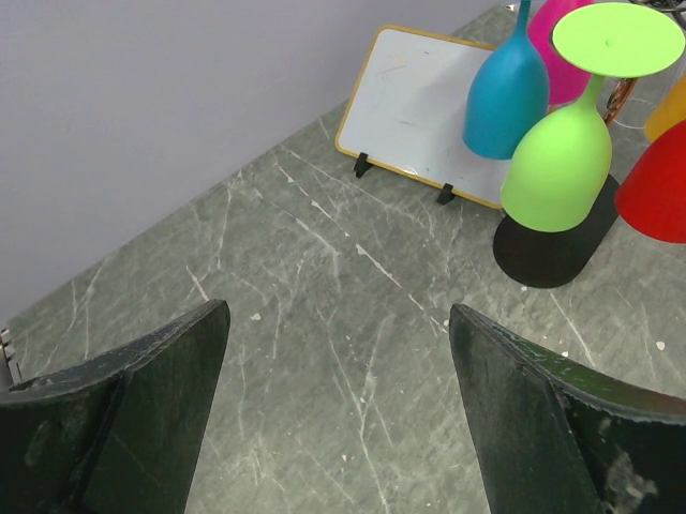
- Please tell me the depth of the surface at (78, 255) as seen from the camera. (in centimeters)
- 66.7 centimeters
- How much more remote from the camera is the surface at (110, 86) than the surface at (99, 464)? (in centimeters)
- 46.3 centimeters
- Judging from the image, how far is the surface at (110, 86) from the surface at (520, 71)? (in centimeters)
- 49.2 centimeters
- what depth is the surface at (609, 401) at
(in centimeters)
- 6.8 centimeters
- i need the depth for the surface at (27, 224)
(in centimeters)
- 58.8 centimeters
